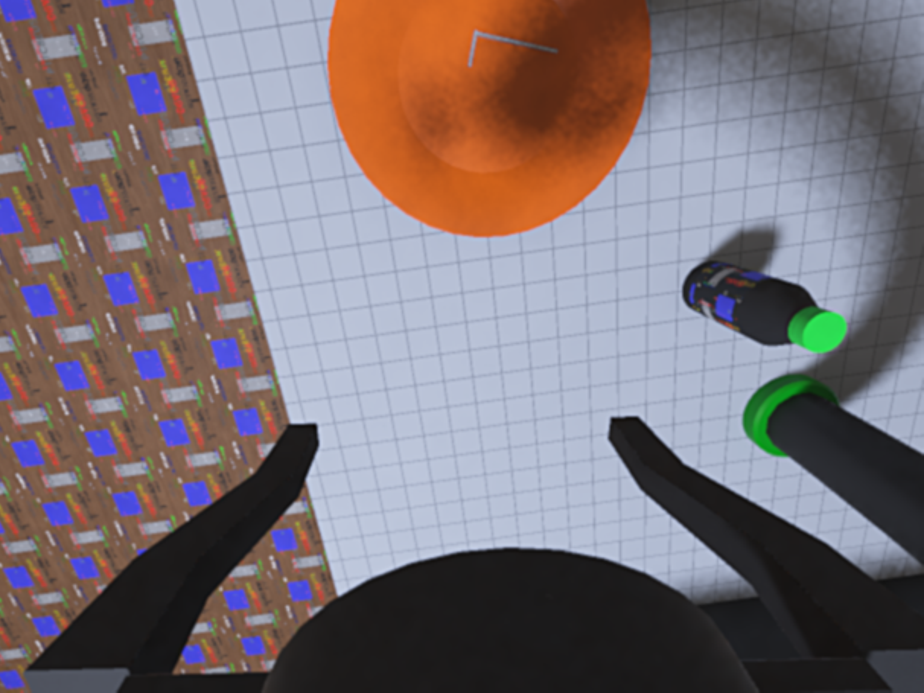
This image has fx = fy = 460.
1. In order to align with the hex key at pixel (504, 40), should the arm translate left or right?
Right
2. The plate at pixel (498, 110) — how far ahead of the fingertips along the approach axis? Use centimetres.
28.4 cm
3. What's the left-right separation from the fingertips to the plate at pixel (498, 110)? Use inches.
Right 1.8 in
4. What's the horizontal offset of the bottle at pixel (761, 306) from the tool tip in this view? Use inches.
Right 9.4 in
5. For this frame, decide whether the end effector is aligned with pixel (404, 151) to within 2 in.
No
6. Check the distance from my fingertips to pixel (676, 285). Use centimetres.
36.8 cm
